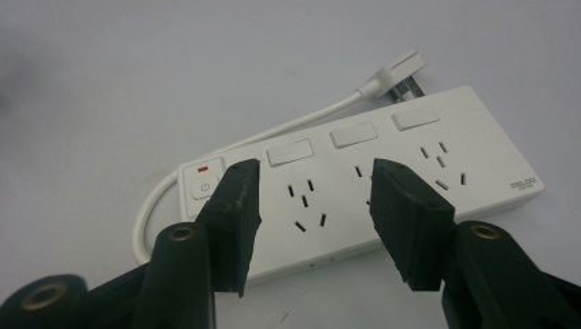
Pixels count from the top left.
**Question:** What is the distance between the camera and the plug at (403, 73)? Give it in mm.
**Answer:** Estimated at 212 mm.

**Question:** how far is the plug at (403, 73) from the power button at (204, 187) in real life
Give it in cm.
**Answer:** About 15.8 cm apart.

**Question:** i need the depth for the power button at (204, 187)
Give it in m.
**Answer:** 0.191 m from the camera.

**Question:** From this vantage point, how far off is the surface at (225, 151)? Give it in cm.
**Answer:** The depth is 20.5 cm.

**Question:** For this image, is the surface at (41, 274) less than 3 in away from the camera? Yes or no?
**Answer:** no

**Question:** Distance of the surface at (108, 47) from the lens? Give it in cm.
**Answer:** The surface at (108, 47) sits about 30.9 cm away.

